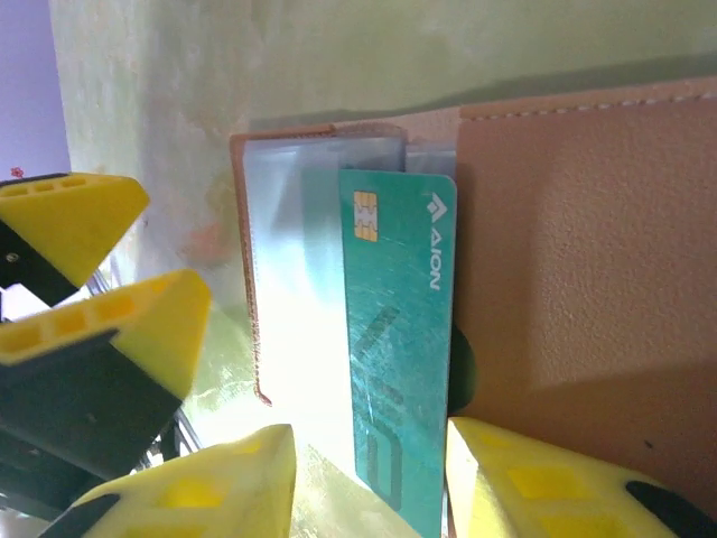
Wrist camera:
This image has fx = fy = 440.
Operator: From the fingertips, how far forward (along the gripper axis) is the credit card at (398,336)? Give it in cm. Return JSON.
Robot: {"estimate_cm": 1.8}
